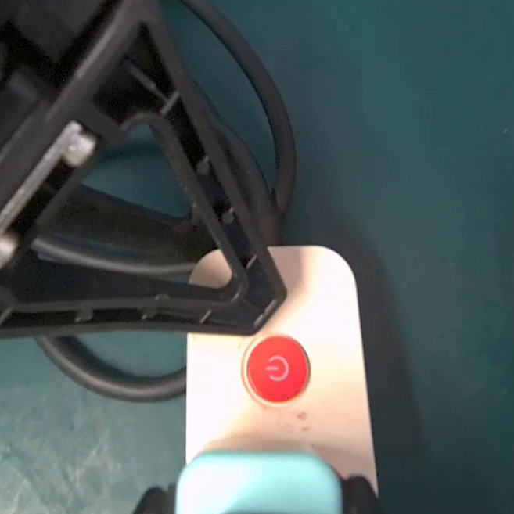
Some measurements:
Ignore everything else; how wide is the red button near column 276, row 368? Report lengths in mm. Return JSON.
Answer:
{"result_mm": 17}
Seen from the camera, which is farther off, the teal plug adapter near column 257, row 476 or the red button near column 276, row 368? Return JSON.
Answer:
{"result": "red button"}
